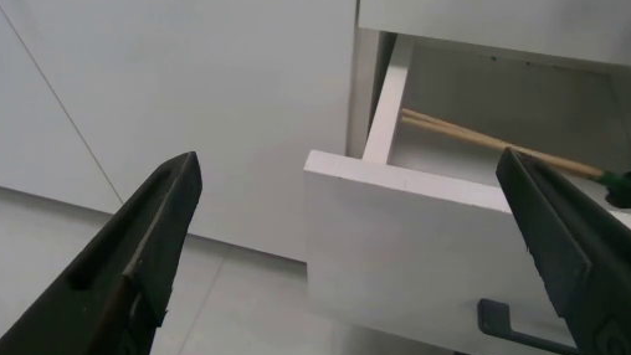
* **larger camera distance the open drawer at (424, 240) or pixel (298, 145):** pixel (298, 145)
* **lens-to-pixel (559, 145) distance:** 18.4 inches
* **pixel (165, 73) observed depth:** 15.8 inches
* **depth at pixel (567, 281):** 3.5 inches
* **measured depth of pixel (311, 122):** 15.8 inches
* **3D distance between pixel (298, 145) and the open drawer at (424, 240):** 8.5 inches
